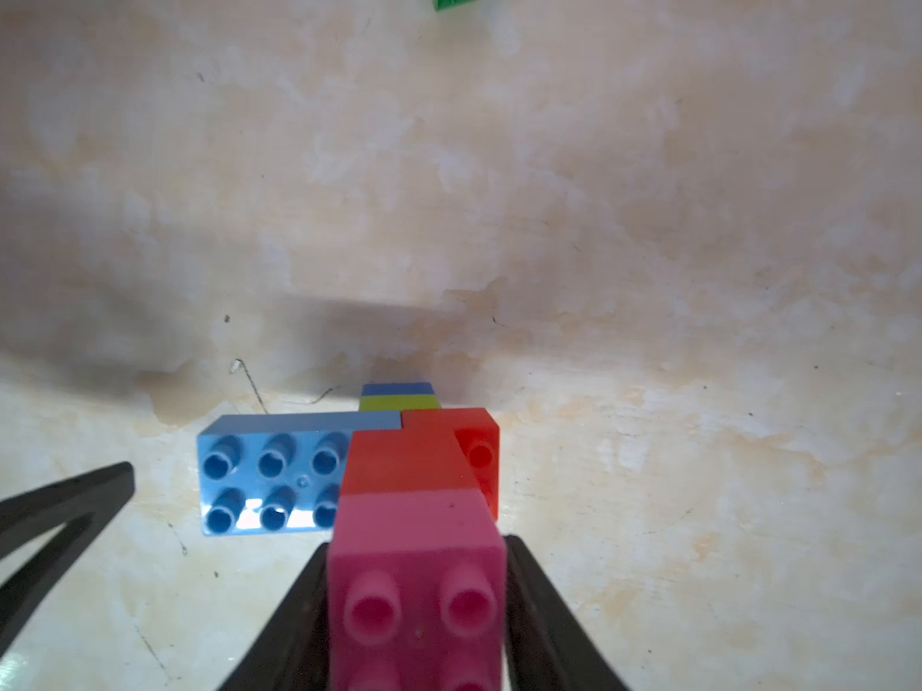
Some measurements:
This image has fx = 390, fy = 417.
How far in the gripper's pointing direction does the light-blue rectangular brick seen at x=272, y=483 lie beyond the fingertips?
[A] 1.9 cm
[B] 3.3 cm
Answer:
B
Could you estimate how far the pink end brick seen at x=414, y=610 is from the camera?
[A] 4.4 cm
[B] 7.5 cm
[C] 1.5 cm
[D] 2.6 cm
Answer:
B
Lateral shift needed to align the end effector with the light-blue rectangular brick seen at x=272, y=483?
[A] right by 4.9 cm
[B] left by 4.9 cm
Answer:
B
